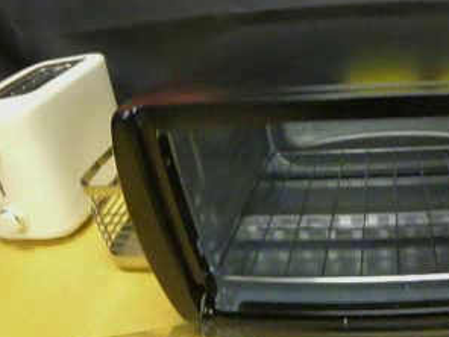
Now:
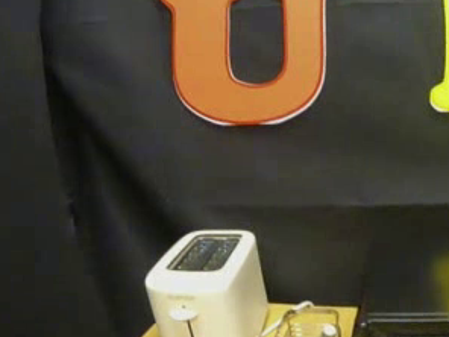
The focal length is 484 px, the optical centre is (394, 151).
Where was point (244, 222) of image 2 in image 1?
[99, 46]
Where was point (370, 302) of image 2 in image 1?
[158, 87]
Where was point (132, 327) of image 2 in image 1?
hidden
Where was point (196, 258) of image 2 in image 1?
[15, 90]
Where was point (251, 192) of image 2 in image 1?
[112, 11]
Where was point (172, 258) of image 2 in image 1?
out of view
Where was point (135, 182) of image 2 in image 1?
out of view
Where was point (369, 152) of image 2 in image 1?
out of view
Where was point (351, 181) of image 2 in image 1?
out of view
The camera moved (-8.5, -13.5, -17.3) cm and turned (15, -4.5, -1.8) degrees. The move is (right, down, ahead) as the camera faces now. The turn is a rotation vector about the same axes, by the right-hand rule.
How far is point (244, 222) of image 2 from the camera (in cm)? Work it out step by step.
Match in image 1: (99, 46)
Lens distortion: too large to triangulate
Estimated depth ~ 77.4 cm
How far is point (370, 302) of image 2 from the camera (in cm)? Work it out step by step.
Match in image 1: (158, 87)
Lens distortion: too large to triangulate
Estimated depth ~ 41.9 cm
